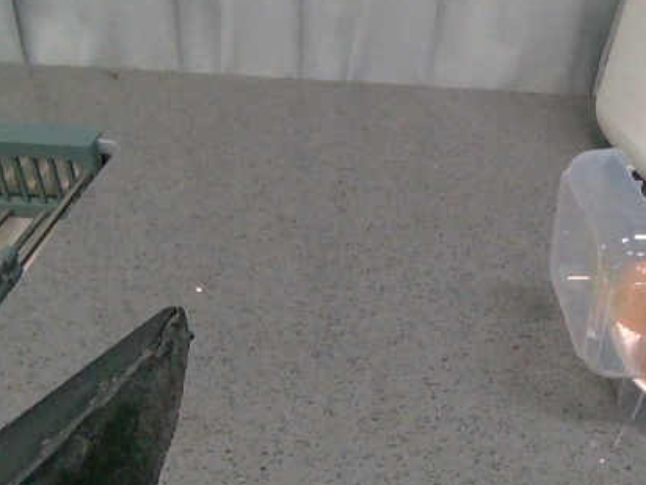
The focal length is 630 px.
The camera's distance to point 221,423 comes out to 0.345 m.
The camera's distance to the box located at 612,261 comes out to 0.290 m.
The camera's distance to point 99,410 comes out to 0.078 m.
The camera's distance to point 32,91 comes out to 0.706 m.
The camera's distance to point 245,380 comes out to 0.369 m.
The camera's distance to point 13,69 comes out to 0.753 m.
The distance from point 13,69 to point 101,181 is 0.302 m.
